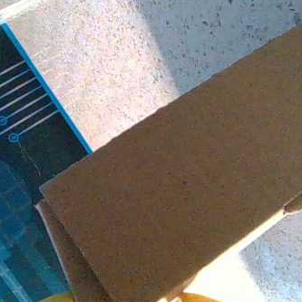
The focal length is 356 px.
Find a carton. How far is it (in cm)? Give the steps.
Location: (231, 167)
Endpoints: (200, 85), (285, 213)
Apparent size = √((285 − 200)² + (213 − 85)²) = 154 px
True size ≈ 4.2 cm
Distance from the camera = focal length × true size / apparent size = 356 × 4.2 / 154 = 9.7 cm
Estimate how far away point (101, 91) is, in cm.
40.2
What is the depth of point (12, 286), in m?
0.61
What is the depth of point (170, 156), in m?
0.09
